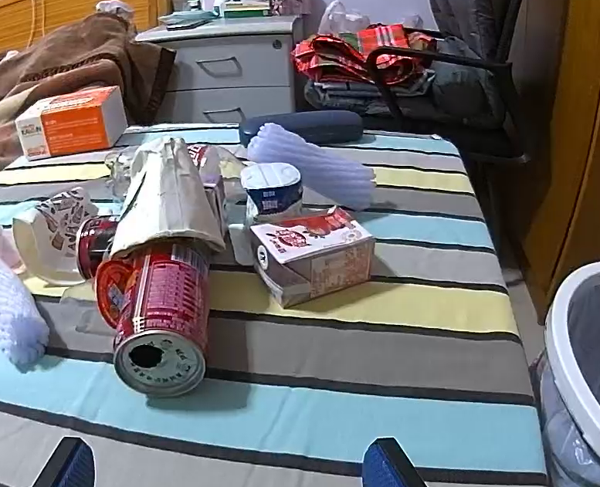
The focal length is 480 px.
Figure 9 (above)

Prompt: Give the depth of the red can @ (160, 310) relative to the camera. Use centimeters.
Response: Approximately 22.6 cm

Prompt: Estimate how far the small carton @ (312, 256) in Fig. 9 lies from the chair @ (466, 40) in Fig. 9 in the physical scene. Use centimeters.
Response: Approximately 84.4 cm

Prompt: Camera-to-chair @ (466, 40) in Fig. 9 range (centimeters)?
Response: Approximately 91.3 cm

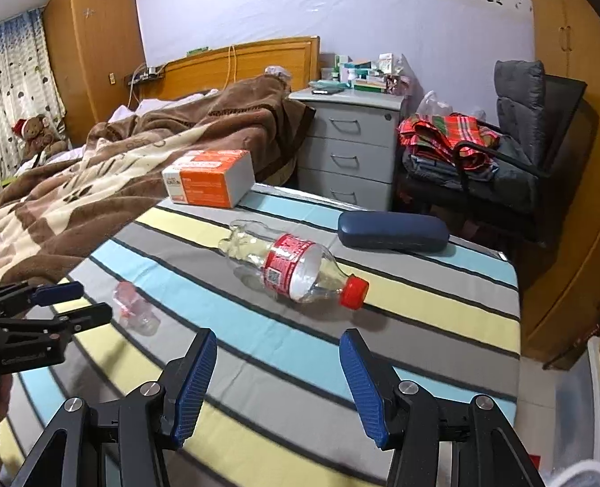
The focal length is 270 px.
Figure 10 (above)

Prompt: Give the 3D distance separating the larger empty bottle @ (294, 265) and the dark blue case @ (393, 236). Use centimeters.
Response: Approximately 14.9 cm

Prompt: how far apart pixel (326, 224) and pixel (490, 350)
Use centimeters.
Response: Approximately 26.1 cm

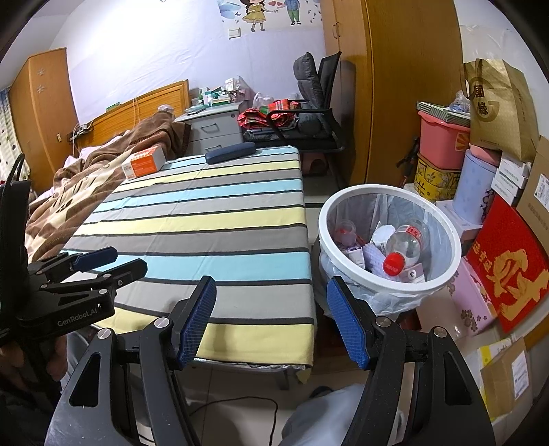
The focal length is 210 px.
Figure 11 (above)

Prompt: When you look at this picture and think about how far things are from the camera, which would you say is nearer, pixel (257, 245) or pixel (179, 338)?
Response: Pixel (179, 338)

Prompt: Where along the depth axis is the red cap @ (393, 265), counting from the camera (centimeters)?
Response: Approximately 24.5 cm

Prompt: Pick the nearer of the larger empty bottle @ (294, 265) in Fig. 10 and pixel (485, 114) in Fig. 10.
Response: The larger empty bottle @ (294, 265) in Fig. 10

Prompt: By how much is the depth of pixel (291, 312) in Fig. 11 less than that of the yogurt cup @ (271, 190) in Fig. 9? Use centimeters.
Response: 11.5 cm

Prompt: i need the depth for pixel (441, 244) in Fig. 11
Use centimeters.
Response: Approximately 27.3 cm

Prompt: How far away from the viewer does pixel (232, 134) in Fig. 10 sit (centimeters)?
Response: Approximately 80.6 cm

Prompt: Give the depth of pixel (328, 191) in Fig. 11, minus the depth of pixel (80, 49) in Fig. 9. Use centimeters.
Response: 22.2 cm

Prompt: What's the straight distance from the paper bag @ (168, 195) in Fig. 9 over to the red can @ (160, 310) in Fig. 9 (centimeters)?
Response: Approximately 8.3 cm

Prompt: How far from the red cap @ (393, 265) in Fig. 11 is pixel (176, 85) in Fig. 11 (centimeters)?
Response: Approximately 170.8 cm

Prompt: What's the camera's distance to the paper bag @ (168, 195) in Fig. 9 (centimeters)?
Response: Approximately 28.0 cm

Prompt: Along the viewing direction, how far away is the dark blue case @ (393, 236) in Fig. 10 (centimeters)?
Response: Approximately 32.4 cm

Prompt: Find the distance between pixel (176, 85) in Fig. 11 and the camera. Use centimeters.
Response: Approximately 121.0 cm

